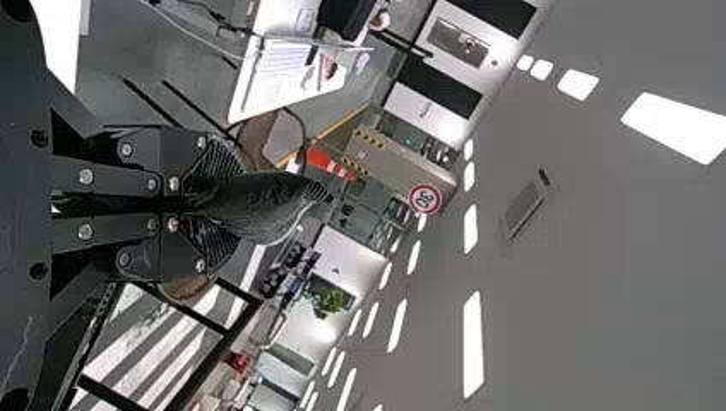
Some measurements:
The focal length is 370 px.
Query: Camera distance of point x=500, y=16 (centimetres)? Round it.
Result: Roughly 810cm.
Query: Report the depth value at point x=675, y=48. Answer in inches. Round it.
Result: Roughly 118in.
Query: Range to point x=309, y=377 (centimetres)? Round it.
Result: Roughly 995cm.
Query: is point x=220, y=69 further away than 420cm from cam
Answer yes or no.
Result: No.
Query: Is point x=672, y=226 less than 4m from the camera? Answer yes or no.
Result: Yes.
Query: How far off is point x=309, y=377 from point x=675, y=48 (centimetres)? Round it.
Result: Roughly 1000cm.
